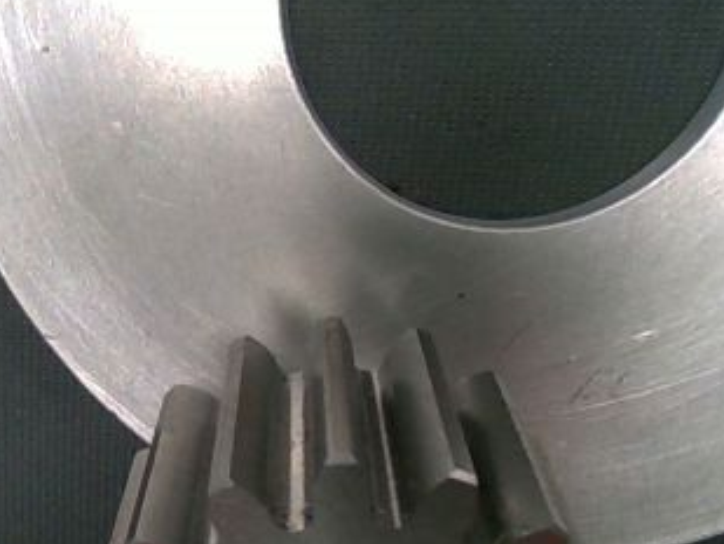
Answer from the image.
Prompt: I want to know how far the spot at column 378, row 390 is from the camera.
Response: 8.9 cm.

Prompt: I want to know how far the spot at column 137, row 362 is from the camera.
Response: 11.5 cm.

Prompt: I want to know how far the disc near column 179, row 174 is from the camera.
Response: 11.0 cm.

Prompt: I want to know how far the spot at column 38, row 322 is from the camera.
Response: 11.4 cm.

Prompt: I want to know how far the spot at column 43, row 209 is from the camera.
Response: 11.1 cm.

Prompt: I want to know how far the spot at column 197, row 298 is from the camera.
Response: 11.3 cm.

